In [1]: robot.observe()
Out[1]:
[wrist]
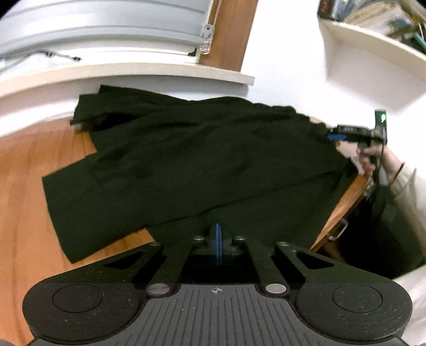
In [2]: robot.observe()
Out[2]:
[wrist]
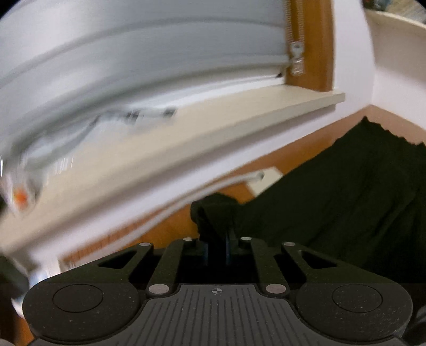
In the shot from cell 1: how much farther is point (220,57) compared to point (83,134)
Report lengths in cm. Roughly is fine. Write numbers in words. eighteen centimetres
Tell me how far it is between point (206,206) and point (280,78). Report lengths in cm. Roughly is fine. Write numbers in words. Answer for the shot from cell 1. sixty-two centimetres
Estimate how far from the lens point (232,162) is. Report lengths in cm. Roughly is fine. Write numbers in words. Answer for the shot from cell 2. thirty-six centimetres
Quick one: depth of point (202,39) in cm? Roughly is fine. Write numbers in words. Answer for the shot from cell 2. twenty-nine centimetres
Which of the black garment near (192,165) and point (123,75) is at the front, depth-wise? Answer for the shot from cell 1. the black garment near (192,165)
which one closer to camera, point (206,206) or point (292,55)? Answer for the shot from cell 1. point (206,206)
